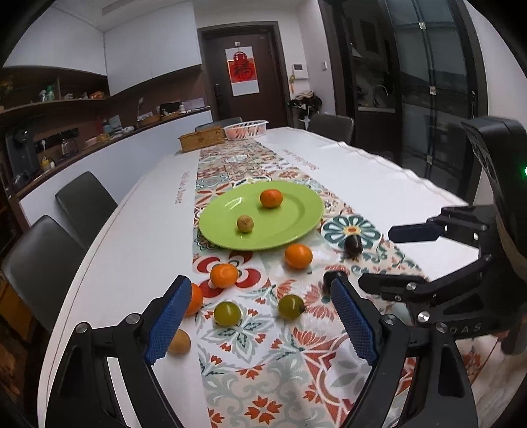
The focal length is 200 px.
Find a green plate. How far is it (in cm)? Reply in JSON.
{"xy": [277, 226], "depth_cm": 32.7}
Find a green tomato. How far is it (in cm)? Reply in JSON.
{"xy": [227, 314], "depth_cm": 18.9}
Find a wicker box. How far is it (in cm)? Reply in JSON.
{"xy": [196, 140], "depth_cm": 103.1}
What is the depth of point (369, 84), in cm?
207.5
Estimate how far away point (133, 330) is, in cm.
6.3
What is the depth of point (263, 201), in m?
0.363
